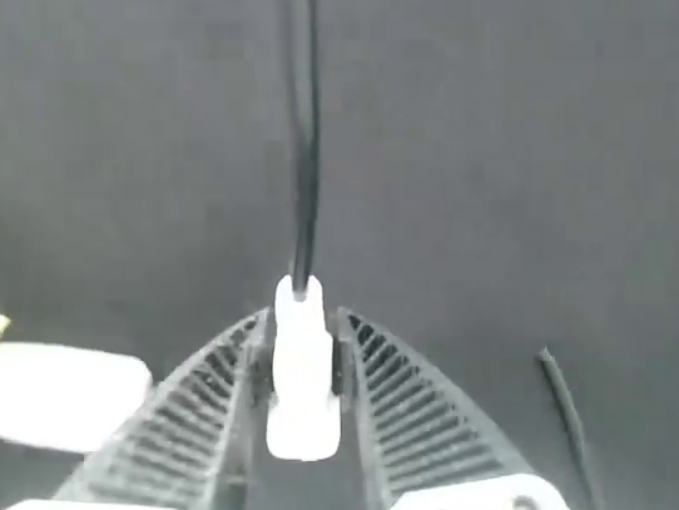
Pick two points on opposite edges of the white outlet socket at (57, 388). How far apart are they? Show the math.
True span ≈ 3.5 cm
Endpoints: (49, 448), (64, 347)
Span in pixels = sqrt((64 - 49)^2 + (448 - 347)^2) = 102 px
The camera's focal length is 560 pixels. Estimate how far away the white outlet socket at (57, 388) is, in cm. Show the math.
Distance from the camera = focal length * true span / span in pixels = 560 * 3.5 / 102 = 19.2 cm
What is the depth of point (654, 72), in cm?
23.2
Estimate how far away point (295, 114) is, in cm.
22.2
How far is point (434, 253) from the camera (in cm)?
22.1
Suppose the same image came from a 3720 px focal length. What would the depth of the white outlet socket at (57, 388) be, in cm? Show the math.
Distance from the camera = focal length * true span / span in pixels = 3720 * 3.5 / 102 = 127.6 cm
